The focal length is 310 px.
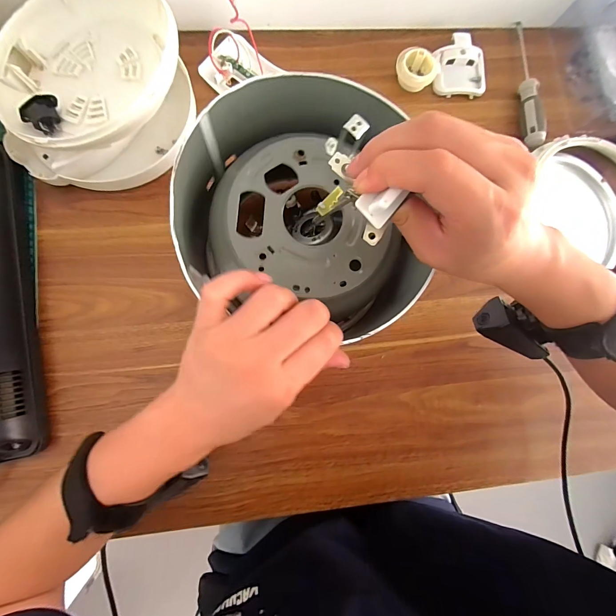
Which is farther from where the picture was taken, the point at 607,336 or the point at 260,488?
the point at 260,488

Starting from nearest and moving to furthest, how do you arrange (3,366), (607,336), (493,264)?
(493,264) < (607,336) < (3,366)

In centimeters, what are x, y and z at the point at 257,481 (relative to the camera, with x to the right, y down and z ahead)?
(-5.7, 19.4, 35.1)

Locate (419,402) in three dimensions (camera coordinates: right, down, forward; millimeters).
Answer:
(132, 112, 372)

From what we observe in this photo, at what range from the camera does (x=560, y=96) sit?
0.45 metres

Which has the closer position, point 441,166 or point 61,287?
point 441,166

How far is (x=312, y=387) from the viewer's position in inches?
14.49

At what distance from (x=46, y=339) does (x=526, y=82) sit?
0.69m

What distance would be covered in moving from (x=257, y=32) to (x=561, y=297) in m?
0.47

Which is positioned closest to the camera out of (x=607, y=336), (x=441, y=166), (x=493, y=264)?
(x=441, y=166)

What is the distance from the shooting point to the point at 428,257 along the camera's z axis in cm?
20.3

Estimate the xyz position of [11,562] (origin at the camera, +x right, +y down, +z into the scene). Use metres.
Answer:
(-0.225, 0.193, 0.237)

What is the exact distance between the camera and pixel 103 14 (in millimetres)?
354

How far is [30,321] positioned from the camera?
346mm

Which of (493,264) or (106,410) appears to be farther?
(106,410)

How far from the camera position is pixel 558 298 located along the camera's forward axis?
0.699 ft

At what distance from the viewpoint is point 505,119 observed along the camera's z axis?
0.44 metres

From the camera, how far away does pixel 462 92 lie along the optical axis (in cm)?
43.2

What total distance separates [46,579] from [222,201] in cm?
33.4

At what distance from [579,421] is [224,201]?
1.683ft

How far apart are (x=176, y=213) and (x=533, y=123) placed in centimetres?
46.9

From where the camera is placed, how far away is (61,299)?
36.0 cm

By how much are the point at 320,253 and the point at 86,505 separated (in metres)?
0.25
